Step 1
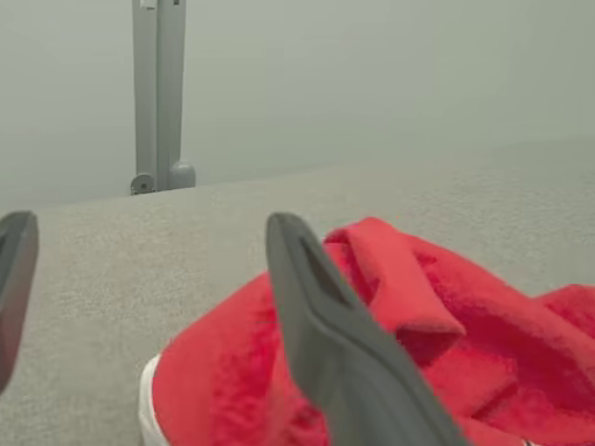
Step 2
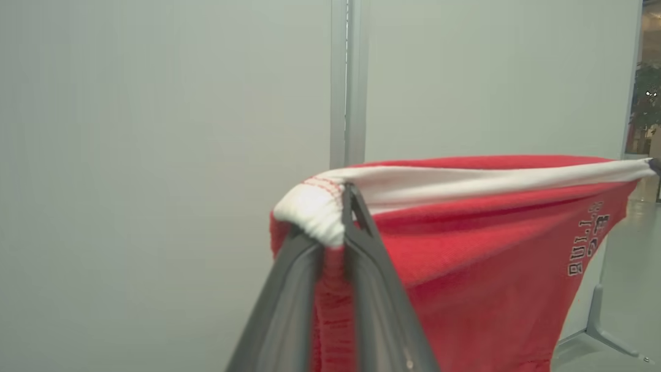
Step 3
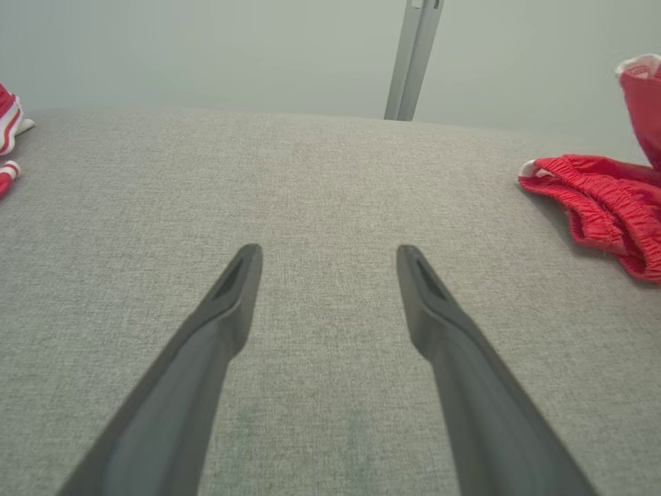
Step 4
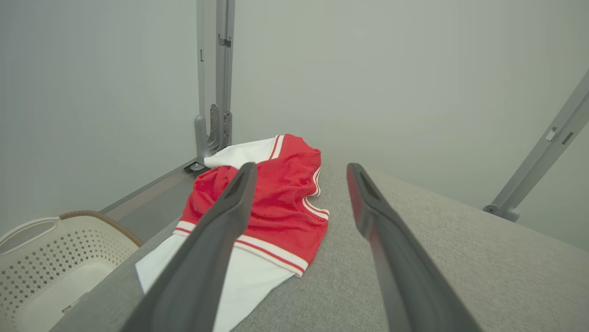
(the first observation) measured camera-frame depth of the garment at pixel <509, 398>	0.250 m
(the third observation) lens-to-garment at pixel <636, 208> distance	0.225 m
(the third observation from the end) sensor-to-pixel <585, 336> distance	0.883 m
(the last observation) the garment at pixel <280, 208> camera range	0.292 m
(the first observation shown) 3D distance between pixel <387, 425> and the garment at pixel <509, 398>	0.194 m
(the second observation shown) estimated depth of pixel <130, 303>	0.430 m
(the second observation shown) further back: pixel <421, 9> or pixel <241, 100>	pixel <421, 9>
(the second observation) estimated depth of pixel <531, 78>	0.671 m
